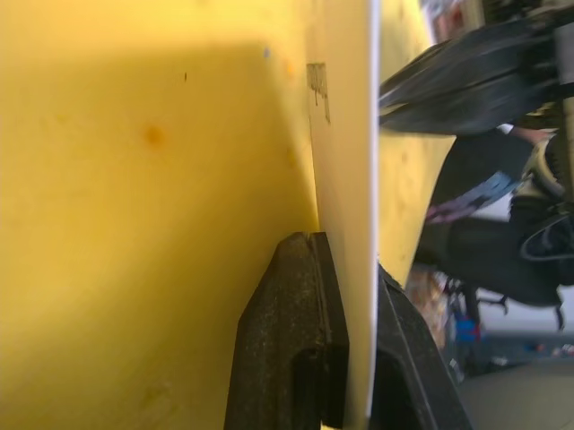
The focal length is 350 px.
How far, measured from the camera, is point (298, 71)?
0.371 ft

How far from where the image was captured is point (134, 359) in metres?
0.066

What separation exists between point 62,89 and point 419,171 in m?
0.213

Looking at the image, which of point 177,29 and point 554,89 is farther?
point 554,89

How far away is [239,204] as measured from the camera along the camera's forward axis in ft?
0.283

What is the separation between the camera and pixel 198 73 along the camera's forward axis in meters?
0.083

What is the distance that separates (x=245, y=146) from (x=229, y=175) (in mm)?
10

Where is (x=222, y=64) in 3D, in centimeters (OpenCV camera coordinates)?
(-1.6, -3.8, 8.9)

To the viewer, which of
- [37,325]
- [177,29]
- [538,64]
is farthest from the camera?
[538,64]

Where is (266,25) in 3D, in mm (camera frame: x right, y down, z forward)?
(-6, -56, 103)

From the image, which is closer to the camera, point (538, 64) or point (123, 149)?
point (123, 149)

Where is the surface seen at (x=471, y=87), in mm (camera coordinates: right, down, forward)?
(57, -39, 108)

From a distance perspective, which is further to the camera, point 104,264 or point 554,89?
point 554,89

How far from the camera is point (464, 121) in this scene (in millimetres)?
110

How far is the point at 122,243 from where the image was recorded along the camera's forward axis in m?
0.066

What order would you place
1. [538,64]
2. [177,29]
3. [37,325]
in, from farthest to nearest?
[538,64] → [177,29] → [37,325]

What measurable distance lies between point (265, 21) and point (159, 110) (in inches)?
1.93

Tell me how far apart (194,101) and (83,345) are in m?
0.055

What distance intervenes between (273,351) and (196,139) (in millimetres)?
49

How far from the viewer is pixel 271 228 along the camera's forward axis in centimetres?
9.4

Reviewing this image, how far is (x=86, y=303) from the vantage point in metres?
0.061

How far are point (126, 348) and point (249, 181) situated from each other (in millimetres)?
47

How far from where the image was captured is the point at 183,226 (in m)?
0.075
